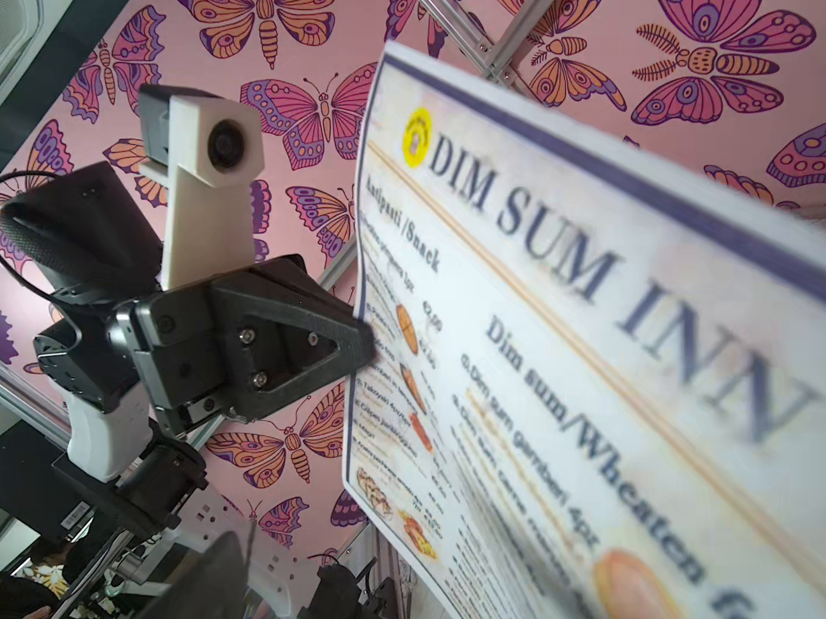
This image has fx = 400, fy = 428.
[INFO] gripper-frame offset to the Dim Sum Inn menu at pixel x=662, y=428: Right 33 mm; up 54 mm; back 22 mm
